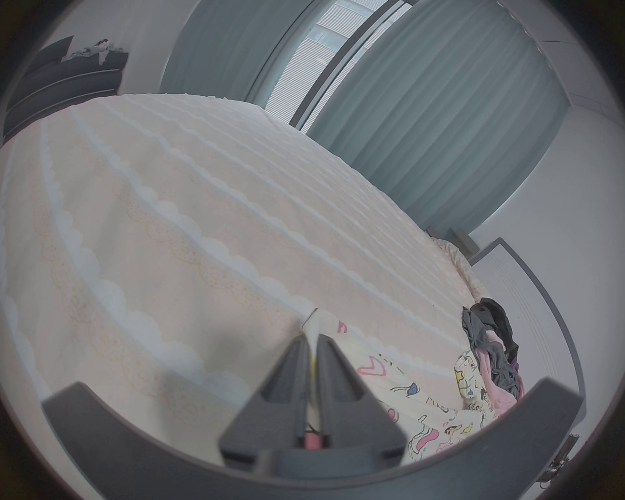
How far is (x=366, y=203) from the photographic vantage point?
492mm

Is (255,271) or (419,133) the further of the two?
(419,133)

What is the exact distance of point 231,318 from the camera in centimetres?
9.7

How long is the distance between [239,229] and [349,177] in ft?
1.895

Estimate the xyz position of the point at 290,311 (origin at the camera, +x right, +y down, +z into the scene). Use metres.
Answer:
(-0.017, 0.047, 0.125)

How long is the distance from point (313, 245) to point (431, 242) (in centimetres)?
95.9

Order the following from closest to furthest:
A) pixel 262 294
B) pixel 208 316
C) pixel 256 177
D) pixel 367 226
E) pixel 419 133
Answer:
pixel 208 316, pixel 262 294, pixel 256 177, pixel 367 226, pixel 419 133

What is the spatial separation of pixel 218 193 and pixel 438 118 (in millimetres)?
1462

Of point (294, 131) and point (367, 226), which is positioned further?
point (294, 131)

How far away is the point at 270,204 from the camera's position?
20.3 centimetres

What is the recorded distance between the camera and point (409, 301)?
24.8 cm

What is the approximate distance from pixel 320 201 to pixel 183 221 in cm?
22.5

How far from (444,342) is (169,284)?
1.283ft

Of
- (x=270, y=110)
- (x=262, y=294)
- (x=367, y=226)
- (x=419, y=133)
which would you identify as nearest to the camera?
(x=262, y=294)

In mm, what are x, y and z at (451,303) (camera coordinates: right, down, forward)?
(412, 158, 398)

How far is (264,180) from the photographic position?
0.235 meters

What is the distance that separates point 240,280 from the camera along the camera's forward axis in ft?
0.388

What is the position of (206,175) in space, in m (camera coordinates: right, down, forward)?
(-0.124, -0.087, 0.169)

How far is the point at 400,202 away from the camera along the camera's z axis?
1.249 m

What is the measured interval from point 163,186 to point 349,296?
22.1cm

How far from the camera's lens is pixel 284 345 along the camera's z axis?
0.343 ft

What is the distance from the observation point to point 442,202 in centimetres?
116.5

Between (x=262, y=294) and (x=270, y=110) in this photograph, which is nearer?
(x=262, y=294)
